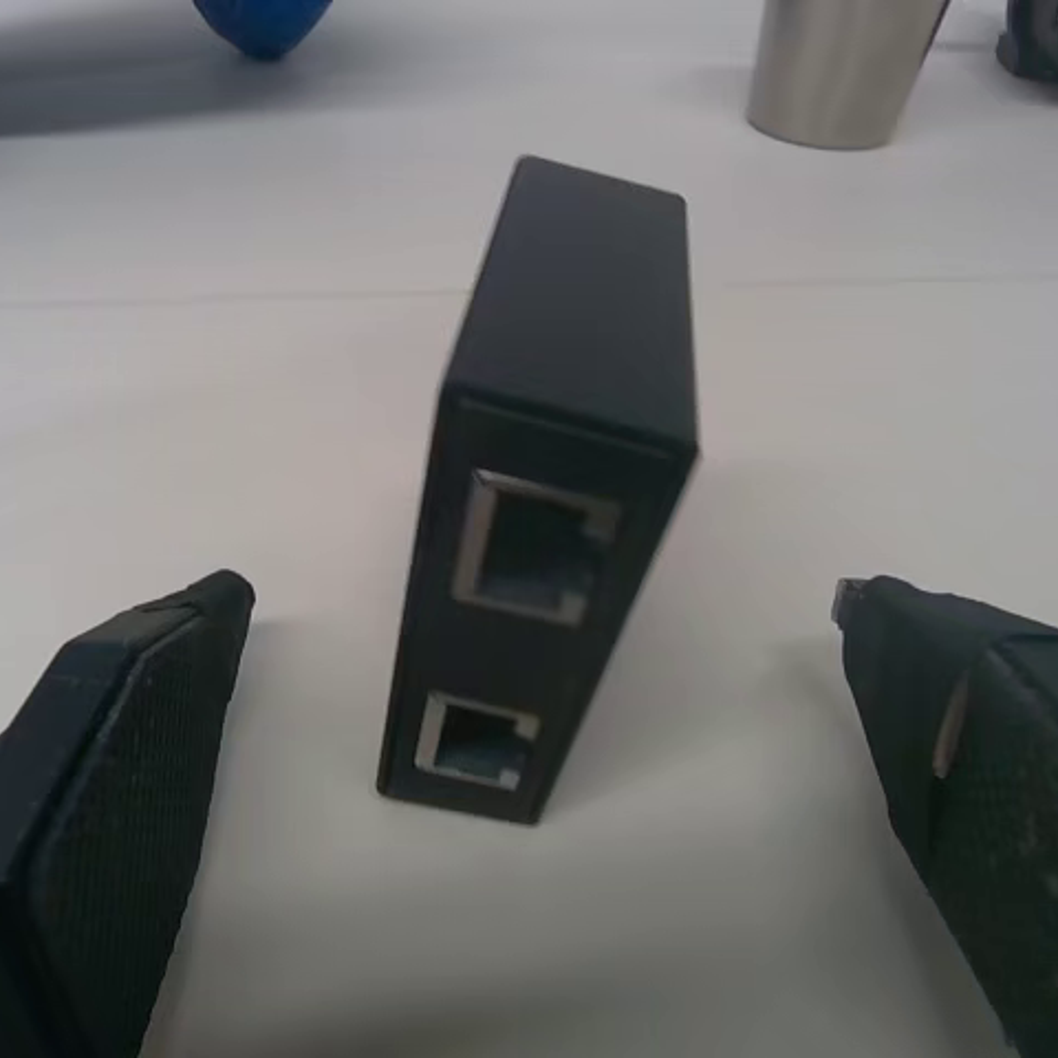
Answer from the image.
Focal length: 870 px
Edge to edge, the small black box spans 1.9 centimeters.
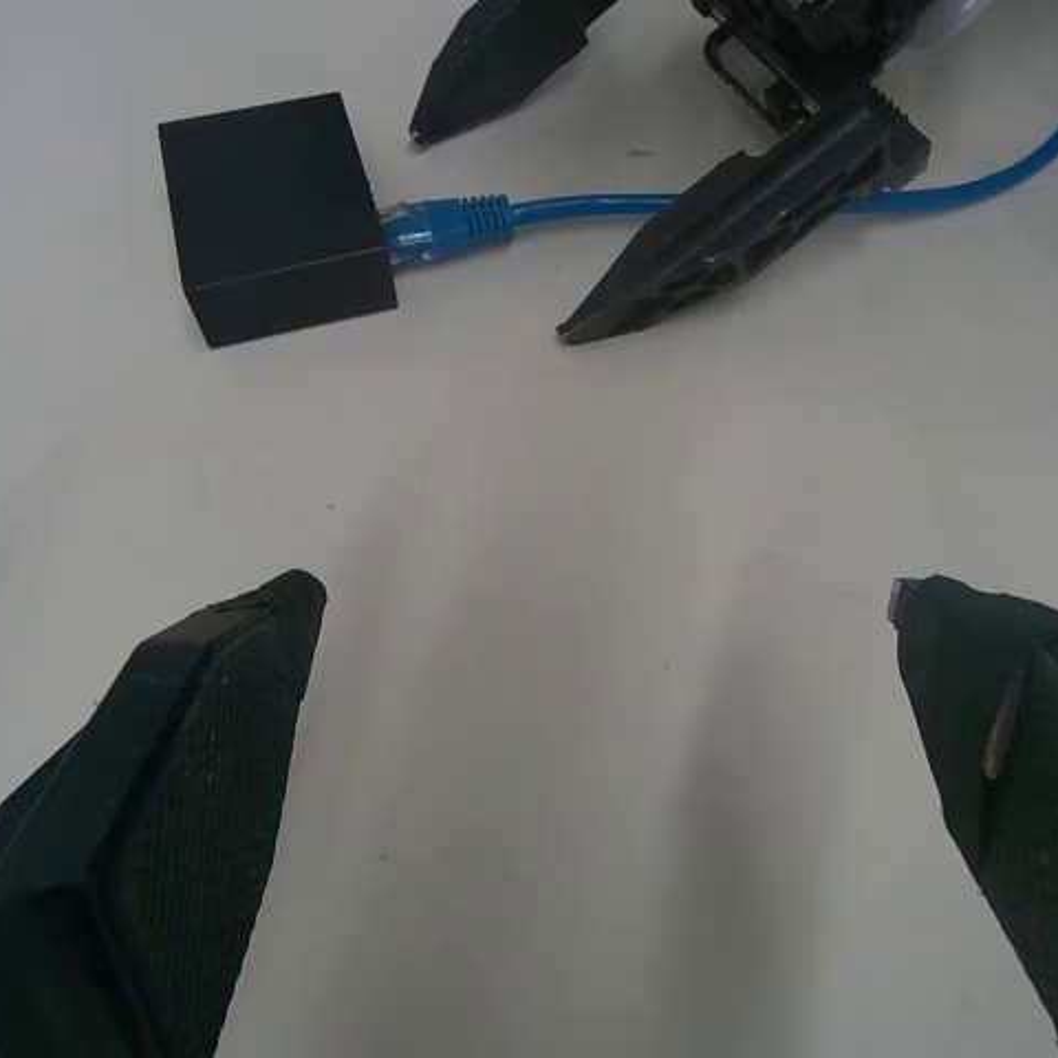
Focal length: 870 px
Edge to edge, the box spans 4.4 centimeters.
